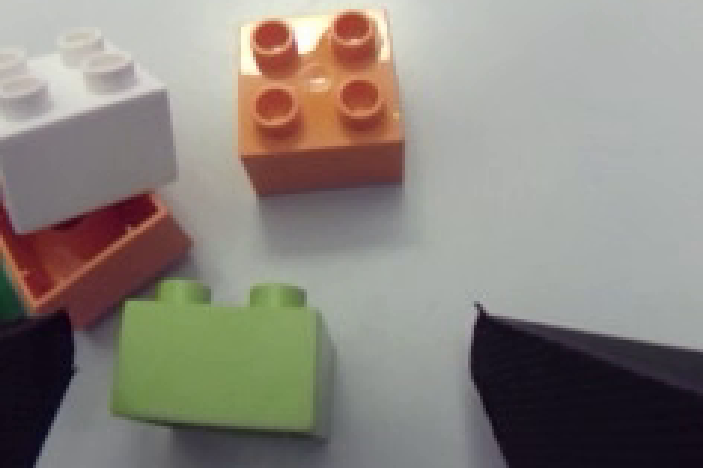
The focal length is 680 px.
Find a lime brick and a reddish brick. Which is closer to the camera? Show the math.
Lime brick: pixel (224, 362), depth: about 9.8 cm
Reddish brick: pixel (90, 251), depth: about 12.6 cm
Compare the depths: 9.8 < 12.6
Closer to the camera: lime brick
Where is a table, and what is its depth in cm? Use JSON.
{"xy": [689, 25], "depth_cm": 14.5}
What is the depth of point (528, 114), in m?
0.14
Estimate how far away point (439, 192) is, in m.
0.14
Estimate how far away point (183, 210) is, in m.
0.14
